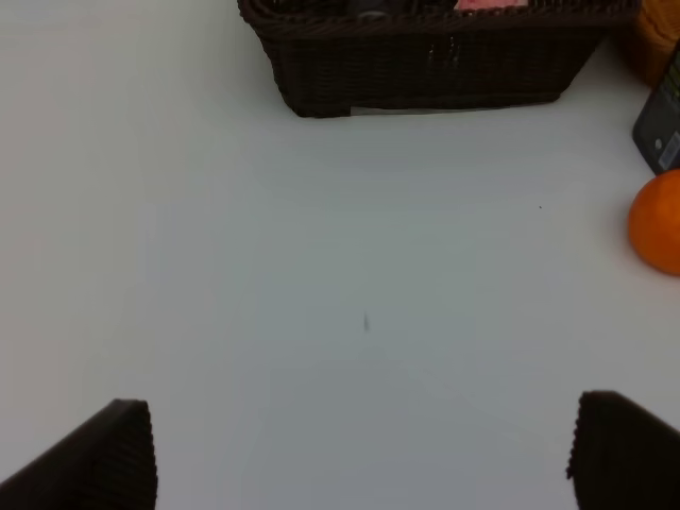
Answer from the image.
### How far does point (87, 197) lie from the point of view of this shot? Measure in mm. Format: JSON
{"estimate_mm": 480}

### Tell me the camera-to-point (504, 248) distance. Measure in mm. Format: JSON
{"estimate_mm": 471}

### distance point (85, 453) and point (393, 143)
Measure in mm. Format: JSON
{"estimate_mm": 455}

